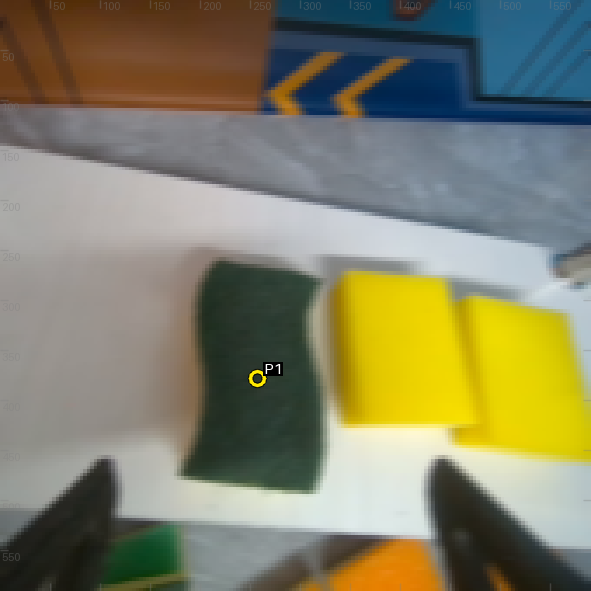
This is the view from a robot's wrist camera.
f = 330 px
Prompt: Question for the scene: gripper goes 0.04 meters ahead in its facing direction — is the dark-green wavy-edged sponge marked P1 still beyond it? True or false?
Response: True.

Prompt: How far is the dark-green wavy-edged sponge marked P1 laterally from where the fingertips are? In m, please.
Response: 0.007 meters left.

